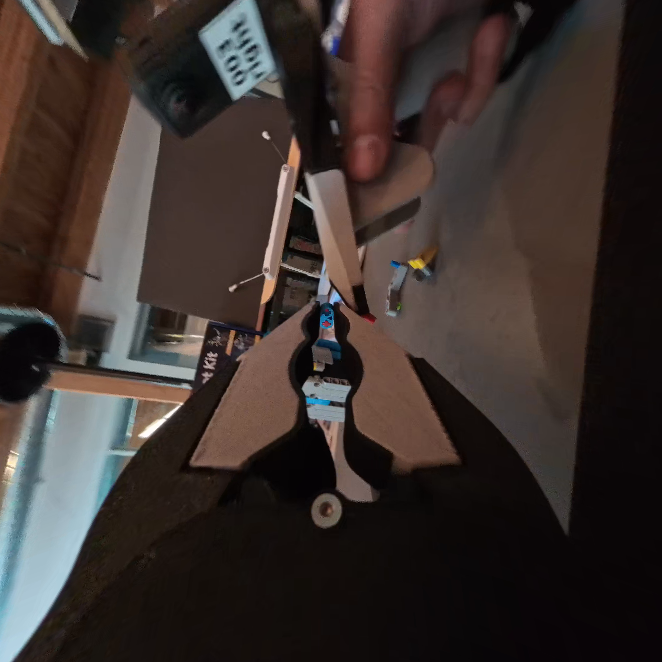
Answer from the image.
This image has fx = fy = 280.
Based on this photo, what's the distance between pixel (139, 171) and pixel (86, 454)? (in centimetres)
Around 354.4 cm.

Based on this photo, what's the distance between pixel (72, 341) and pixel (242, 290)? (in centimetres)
Around 404.4 cm.

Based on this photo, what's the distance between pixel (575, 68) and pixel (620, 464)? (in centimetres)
Around 16.9 cm.

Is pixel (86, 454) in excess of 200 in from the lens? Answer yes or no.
No.

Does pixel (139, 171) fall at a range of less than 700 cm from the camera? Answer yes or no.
Yes.

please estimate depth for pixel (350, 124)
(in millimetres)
Estimated at 119 mm.

